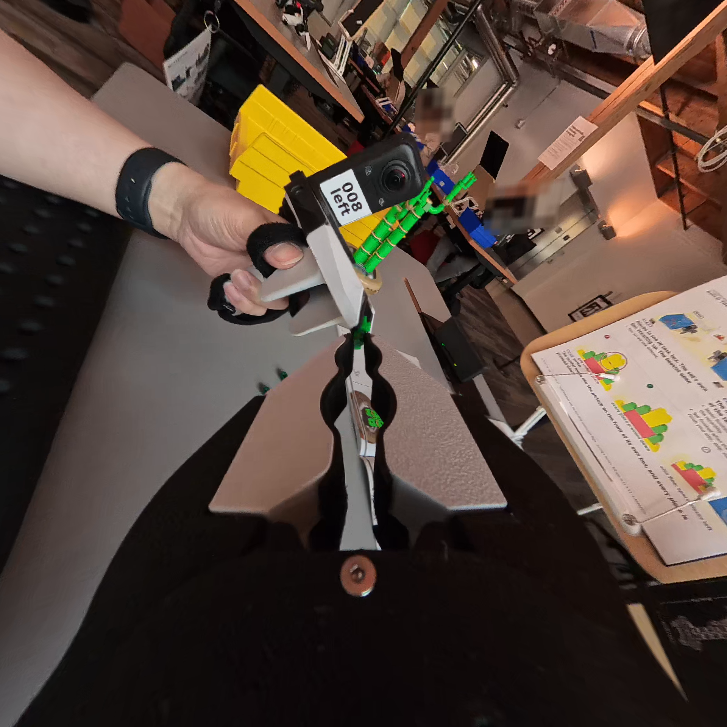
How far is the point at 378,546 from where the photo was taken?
0.28m

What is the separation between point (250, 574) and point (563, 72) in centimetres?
750.8

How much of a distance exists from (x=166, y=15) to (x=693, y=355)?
3238 millimetres

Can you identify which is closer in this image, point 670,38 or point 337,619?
point 337,619

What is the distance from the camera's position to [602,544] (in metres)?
2.32

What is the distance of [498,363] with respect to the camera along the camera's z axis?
3451 millimetres

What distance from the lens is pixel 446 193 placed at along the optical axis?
2850 mm

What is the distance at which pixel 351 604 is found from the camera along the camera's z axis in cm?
4.7

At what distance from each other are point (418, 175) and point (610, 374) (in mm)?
384

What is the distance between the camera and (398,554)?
5.3cm

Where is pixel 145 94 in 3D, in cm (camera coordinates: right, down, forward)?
(-32.8, -40.5, 45.9)

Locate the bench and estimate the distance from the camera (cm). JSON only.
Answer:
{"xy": [165, 354], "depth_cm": 25.3}

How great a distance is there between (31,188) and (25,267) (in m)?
0.09

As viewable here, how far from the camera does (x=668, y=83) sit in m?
3.96

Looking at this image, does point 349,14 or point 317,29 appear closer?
point 349,14

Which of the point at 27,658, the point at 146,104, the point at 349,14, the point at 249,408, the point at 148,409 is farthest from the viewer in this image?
the point at 349,14

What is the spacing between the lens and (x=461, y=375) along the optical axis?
24.13 inches

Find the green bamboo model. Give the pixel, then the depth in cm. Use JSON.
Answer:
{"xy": [387, 232], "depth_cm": 45.3}

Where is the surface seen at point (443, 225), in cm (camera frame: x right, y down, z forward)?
(64.6, -110.8, 244.8)
